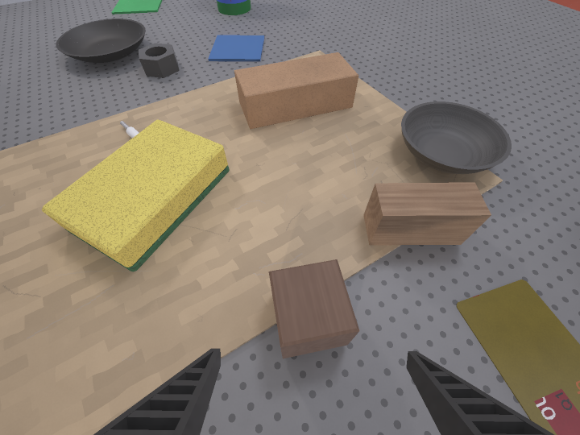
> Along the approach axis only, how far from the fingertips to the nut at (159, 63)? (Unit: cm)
The nut at (159, 63) is 25.7 centimeters ahead.
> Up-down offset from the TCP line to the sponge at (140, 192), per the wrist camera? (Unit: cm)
Target offset 4.8 centimeters up.
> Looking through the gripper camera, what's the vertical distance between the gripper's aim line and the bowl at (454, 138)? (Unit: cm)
Go 9.2 centimeters up.
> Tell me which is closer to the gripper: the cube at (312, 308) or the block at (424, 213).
The cube is nearest.
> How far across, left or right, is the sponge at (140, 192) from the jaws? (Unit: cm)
It's 10.9 centimeters left.
